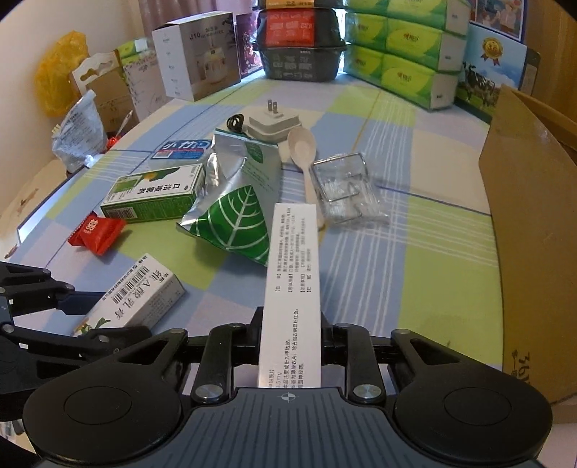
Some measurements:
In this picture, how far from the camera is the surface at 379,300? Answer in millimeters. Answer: Approx. 192 millimeters.
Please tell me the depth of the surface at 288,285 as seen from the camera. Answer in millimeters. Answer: Approx. 111 millimeters.
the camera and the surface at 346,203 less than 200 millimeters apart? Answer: No.
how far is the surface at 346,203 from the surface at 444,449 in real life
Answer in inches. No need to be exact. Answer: Approx. 10 inches.
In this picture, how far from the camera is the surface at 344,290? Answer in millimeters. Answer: Approx. 200 millimeters.
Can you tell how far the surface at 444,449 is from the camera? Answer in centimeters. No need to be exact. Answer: Approx. 3 centimeters.
